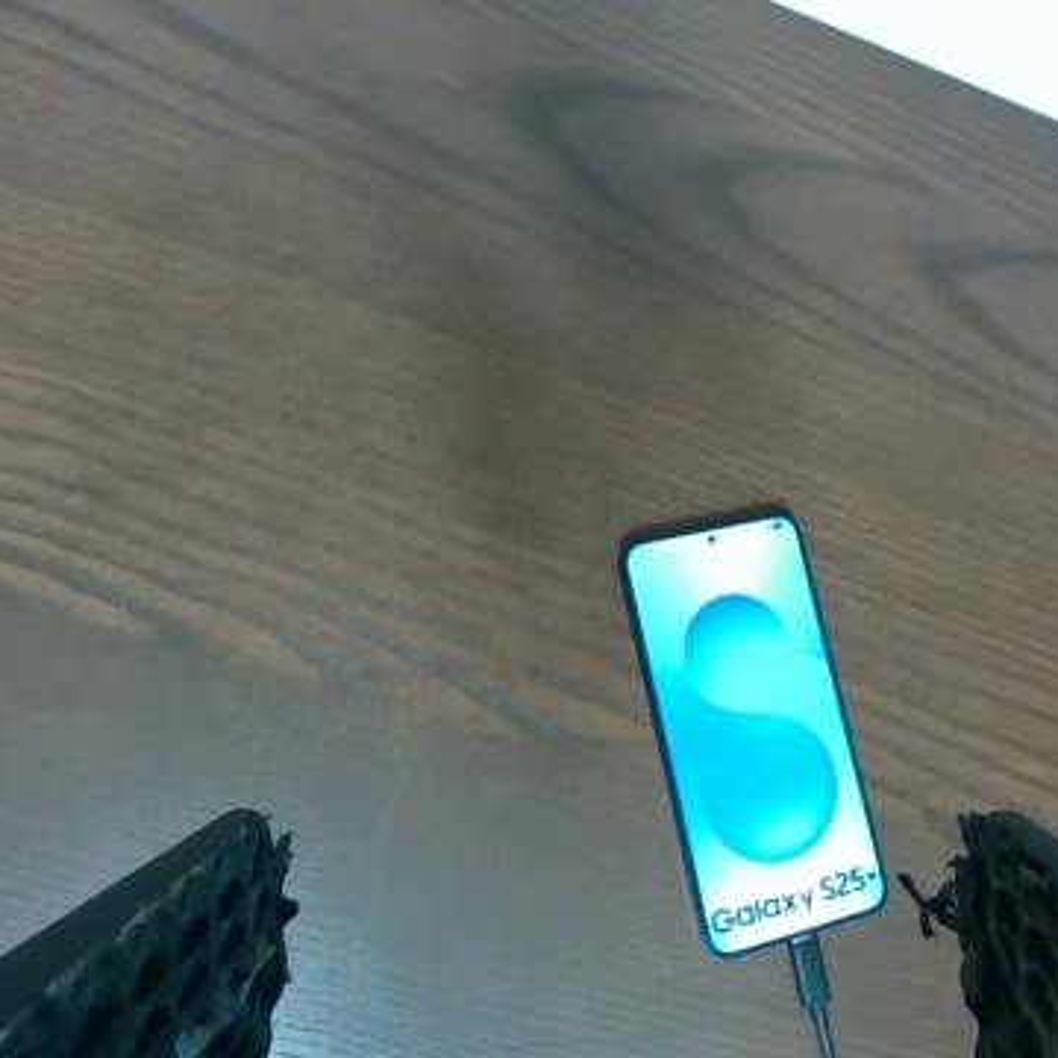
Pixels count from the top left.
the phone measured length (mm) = 161
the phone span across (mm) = 74
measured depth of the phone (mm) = 358
